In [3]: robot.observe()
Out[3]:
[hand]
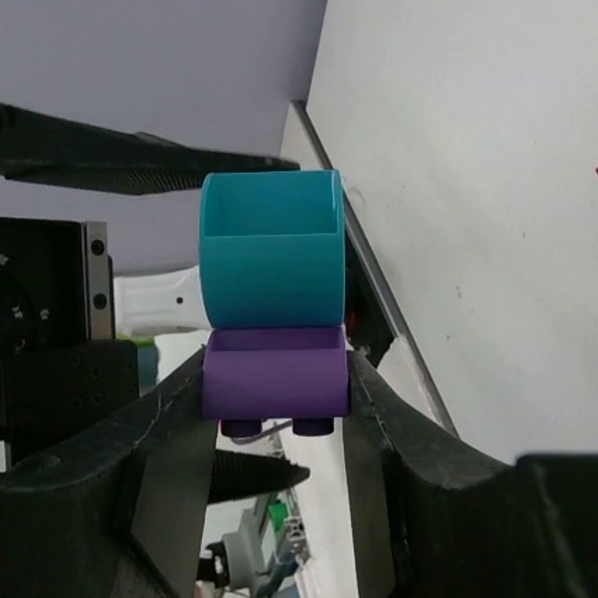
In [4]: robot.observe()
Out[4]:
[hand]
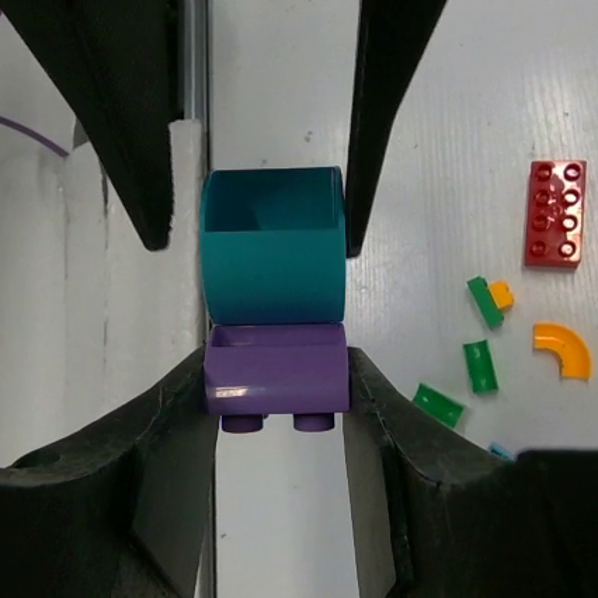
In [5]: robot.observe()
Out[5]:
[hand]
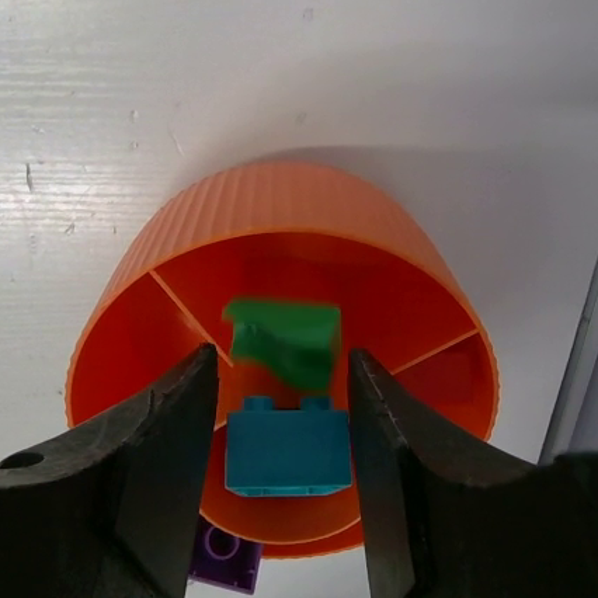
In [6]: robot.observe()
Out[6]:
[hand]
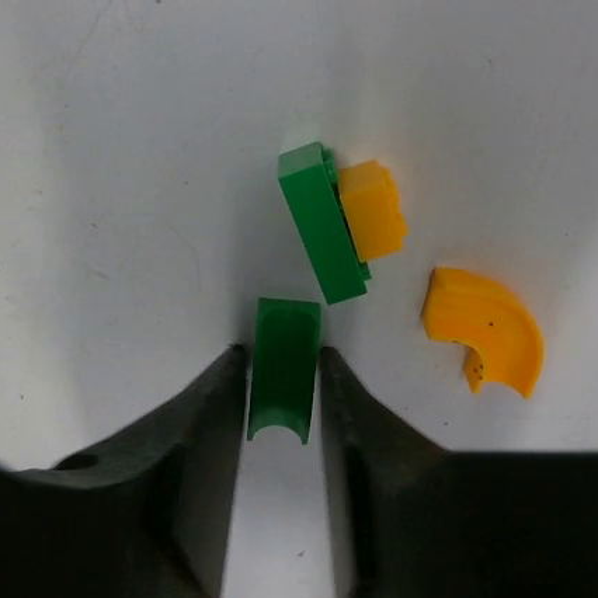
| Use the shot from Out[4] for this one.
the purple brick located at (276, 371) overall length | 3.1 cm. |
